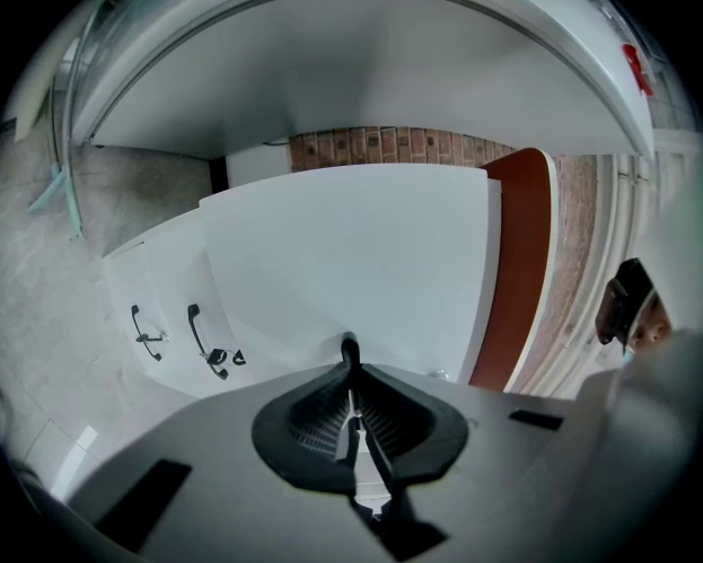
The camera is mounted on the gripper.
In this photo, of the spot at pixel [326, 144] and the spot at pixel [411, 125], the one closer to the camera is the spot at pixel [411, 125].
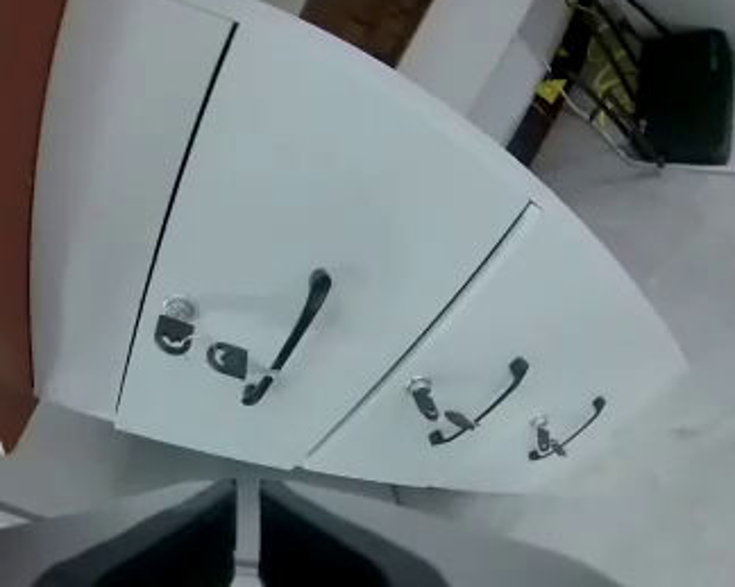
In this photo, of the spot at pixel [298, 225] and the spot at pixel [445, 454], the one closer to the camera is the spot at pixel [298, 225].
